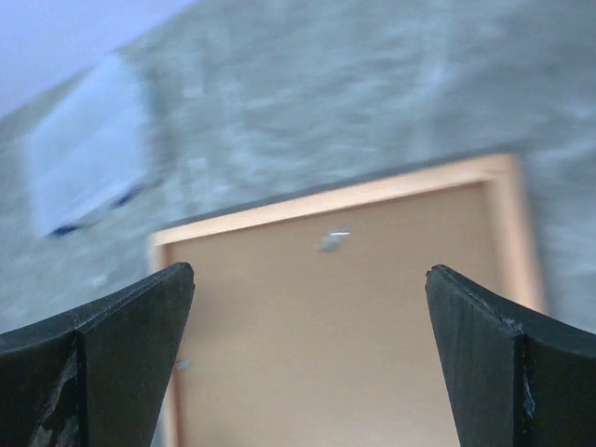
Is it the surface at [256, 291] or the surface at [398, 407] that's farther from the camera?
1: the surface at [398, 407] 2: the surface at [256, 291]

2

Tell me if the surface at [132, 21] is nearer to the camera than 700 mm.
1: No 2: Yes

2

In this image, is the surface at [33, 56] over 700 mm away from the camera?
1: Yes 2: No

2

How far away does the surface at [219, 67] sit from the point where this was shot?
1: 226 mm 2: 392 mm

2

